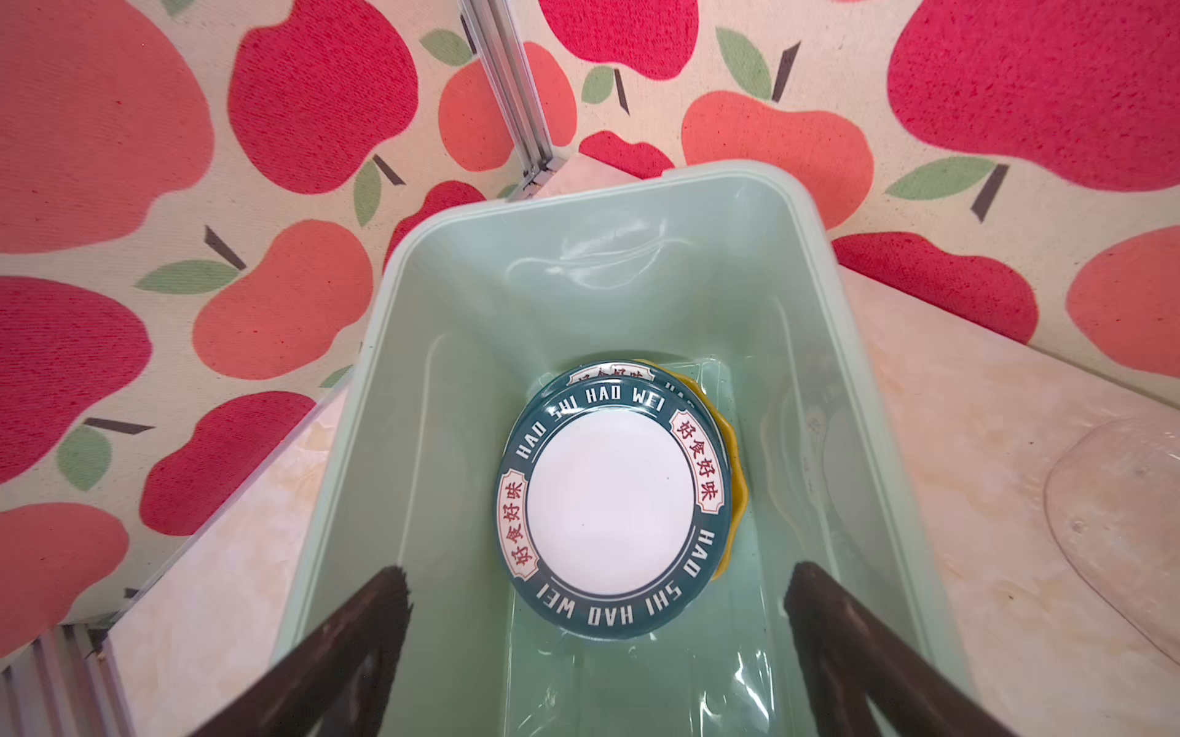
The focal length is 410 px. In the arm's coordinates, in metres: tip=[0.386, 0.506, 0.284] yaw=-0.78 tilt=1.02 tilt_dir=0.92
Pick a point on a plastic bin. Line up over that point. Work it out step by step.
Plastic bin: pixel (682, 269)
Going straight down, the gripper lands at: (655, 605)
Error right in the image ≈ 0.041 m
Error up in the image ≈ 0.200 m
Image right, in the arm's axes = (cos(yaw), sin(yaw)) = (cos(-0.78), sin(-0.78)) = (0.711, -0.703)
Image up, in the arm's axes = (-sin(yaw), cos(yaw)) = (0.703, 0.711)
Move = error right × image right + error up × image up = 0.041 × (0.711, -0.703) + 0.200 × (0.703, 0.711) = (0.170, 0.113) m
New position = tip + move = (0.386, 0.506) + (0.170, 0.113) = (0.556, 0.619) m
Length of the move = √(0.170² + 0.113²) = 0.204 m
Lined up already (within 0.02 m)? 0.204 ≥ 0.02, so no
